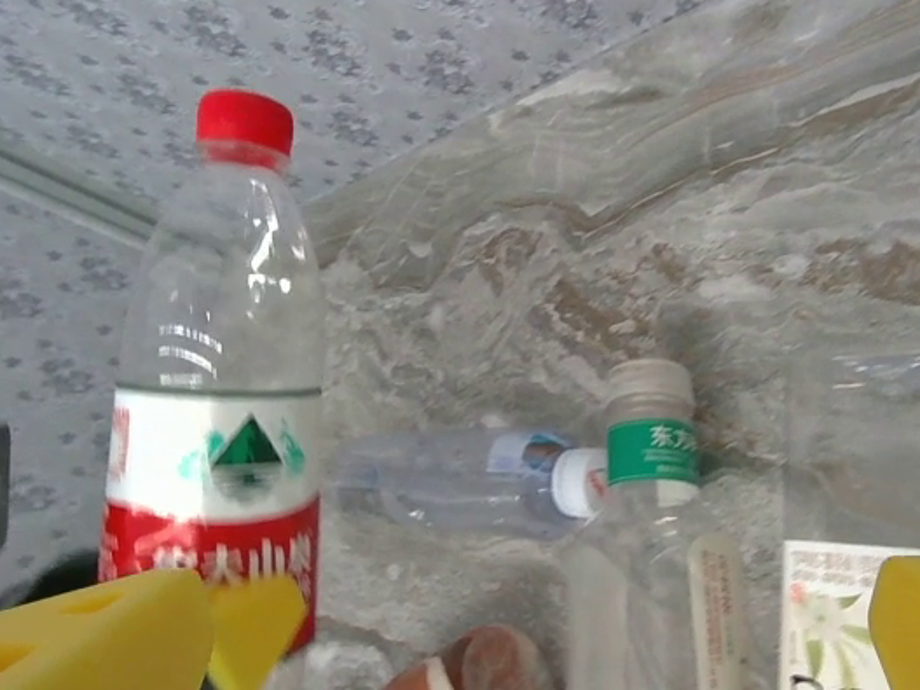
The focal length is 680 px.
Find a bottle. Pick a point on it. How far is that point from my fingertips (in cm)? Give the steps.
Where the fingertips would meet: pixel (540, 596), depth ≈ 9.3 cm
Bottle: pixel (213, 460), depth ≈ 21.0 cm
Forward = object depth − fingertip depth = 21.0 − 9.3 = 11.7 cm
Right of the fingertips ≈ -10.0 cm
Down from the fingertips ≈ 0.2 cm
Straight-line distance = √(forward² + right² + down²) = √(11.7² + (-10.0)² + 0.2²) = 15.4 cm
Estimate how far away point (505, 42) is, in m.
0.491
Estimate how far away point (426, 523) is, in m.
0.417
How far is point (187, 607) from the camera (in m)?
0.089
